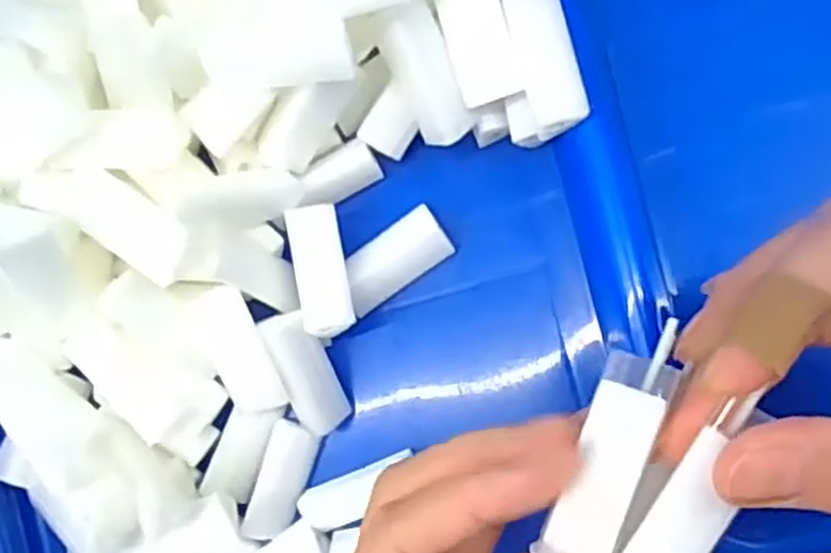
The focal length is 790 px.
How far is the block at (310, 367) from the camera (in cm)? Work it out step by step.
Endpoints: (277, 315), (333, 432)
Physical size ≈ 4.8 cm
Apparent size = sqrt((333 - 277)^2 + (432 - 315)^2) = 130 px
Distance from the camera = focal length * physical size / apparent size = 790 * 4.8 / 130 = 29.2 cm
